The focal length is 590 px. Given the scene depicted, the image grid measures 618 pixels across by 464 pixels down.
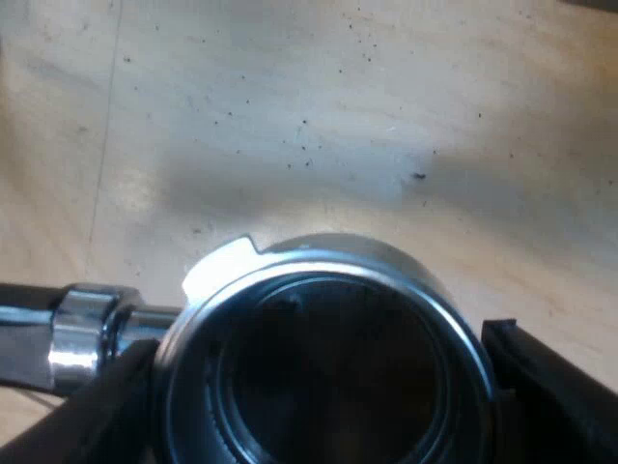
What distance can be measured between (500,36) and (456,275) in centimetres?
9.2

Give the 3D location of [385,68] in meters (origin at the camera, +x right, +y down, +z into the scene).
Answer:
(0.027, -0.069, 0.234)

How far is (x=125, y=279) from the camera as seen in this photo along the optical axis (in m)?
0.29

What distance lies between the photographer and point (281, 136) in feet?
0.83

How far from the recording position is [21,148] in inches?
11.57

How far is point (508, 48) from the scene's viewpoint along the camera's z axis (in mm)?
220

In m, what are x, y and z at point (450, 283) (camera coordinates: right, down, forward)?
(0.054, 0.017, 0.241)

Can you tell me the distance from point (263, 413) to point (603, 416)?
2.67 inches

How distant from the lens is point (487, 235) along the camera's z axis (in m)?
0.23

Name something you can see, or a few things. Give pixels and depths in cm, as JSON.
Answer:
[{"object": "metal basket", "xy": [319, 256], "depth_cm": 9.9}]

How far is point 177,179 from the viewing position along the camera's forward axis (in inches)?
10.67

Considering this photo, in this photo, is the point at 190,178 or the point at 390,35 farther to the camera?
the point at 190,178

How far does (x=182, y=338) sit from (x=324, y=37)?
0.17 m

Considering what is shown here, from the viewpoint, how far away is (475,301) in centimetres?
23.9

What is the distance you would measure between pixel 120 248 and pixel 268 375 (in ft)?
0.61

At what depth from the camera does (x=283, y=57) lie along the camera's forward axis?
0.808 ft

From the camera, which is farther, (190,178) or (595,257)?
(190,178)

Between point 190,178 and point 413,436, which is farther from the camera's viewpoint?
point 190,178
